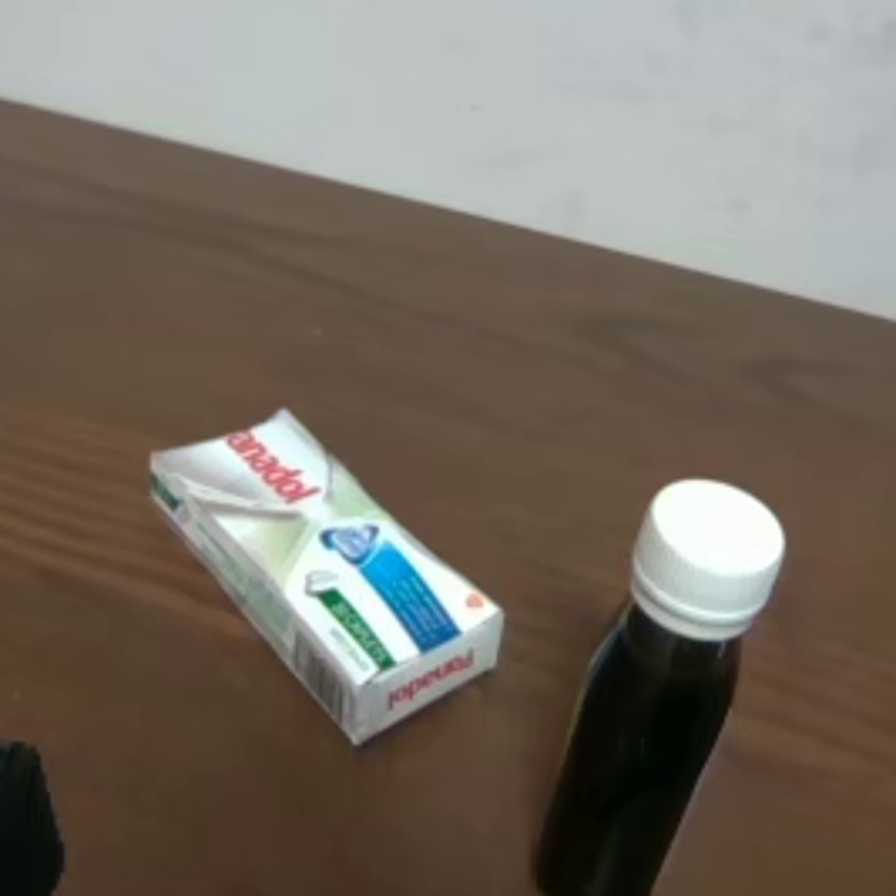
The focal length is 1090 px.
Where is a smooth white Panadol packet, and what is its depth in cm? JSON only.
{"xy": [377, 622], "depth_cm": 29.5}
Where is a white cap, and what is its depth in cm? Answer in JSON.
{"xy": [713, 535], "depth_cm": 22.2}
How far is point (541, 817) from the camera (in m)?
0.290
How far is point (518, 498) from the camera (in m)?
0.407
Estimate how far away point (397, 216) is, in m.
0.597
